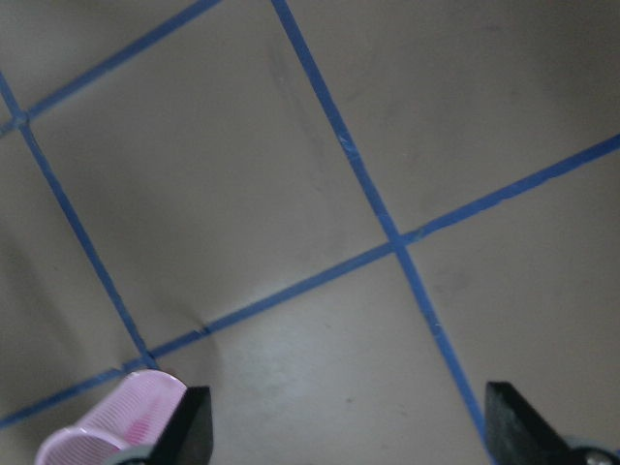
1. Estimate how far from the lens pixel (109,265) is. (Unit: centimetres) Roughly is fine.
40 cm
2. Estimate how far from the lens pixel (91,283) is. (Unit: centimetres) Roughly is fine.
41 cm
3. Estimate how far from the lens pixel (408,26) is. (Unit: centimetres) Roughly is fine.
33 cm
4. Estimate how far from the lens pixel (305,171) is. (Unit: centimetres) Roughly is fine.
36 cm
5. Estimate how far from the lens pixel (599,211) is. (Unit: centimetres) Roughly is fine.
34 cm
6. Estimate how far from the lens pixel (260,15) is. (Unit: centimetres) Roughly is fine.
35 cm
